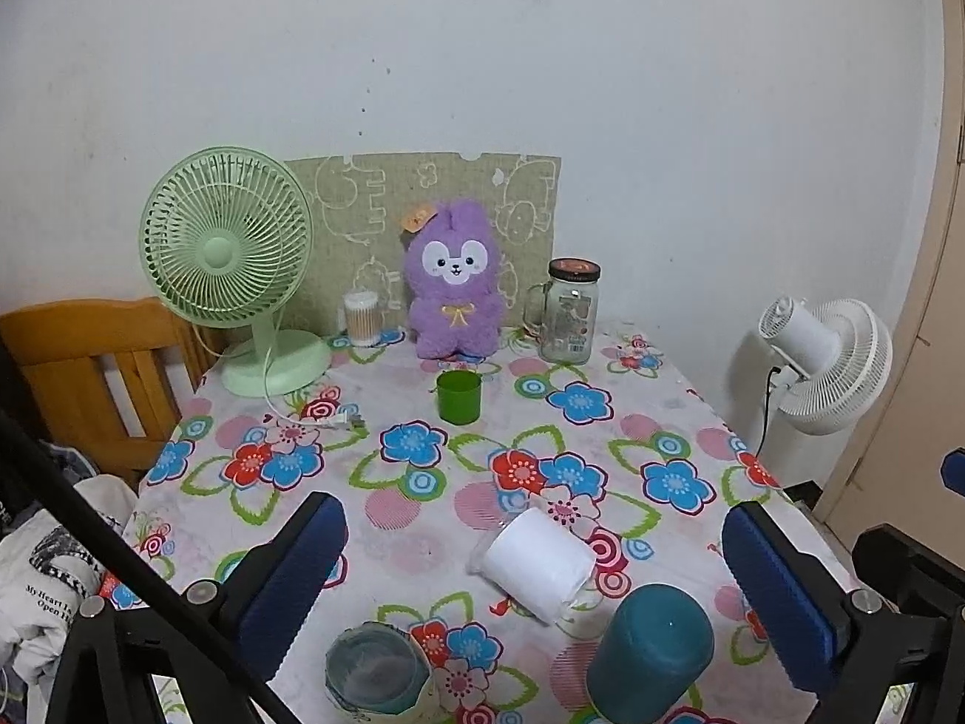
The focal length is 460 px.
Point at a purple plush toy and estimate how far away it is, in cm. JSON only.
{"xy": [450, 263], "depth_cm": 61.7}
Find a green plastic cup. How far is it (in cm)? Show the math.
Location: (458, 390)
Edge pixels: (458, 370), (458, 424)
Size in pixels = 424 - 370 = 54 px
Real size ≈ 6.7 cm
Depth = focal length × real size / size in pixels = 460 × 6.7 / 54 = 57.1 cm
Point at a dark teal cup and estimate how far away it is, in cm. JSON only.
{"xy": [656, 647], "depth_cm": 19.3}
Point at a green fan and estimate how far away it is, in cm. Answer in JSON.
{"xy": [228, 226], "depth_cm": 39.0}
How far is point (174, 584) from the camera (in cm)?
27.4
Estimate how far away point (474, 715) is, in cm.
23.8
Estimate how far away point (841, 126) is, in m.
0.71
